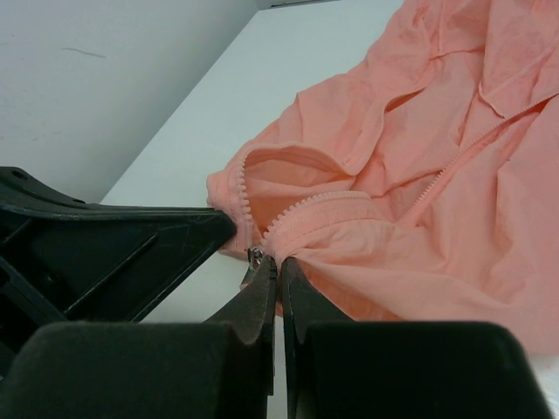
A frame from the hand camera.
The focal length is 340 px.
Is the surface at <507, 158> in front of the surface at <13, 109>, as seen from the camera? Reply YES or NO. YES.
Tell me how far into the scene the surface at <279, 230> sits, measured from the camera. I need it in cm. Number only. 16.2
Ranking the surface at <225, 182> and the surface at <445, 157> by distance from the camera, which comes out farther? surface at <445, 157>
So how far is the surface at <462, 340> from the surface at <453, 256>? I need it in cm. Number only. 27.4
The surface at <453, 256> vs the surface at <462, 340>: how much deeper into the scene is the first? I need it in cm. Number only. 24.4
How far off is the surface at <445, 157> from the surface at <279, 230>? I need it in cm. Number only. 25.4
